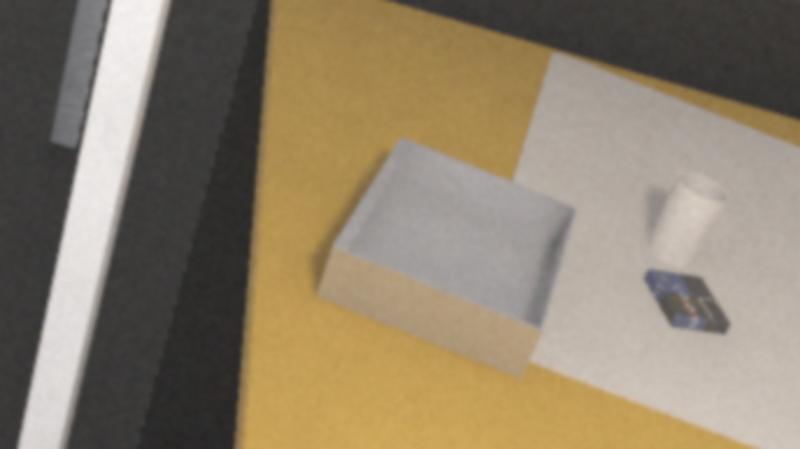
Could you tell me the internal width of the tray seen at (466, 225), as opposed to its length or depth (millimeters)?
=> 165
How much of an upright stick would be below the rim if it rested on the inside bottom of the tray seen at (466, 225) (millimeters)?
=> 44
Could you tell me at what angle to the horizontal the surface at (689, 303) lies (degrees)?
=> 0
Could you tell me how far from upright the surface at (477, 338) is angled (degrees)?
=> 0
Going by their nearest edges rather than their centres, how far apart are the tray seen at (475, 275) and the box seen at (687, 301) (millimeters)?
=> 83
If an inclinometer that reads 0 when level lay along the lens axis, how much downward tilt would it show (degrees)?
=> 29
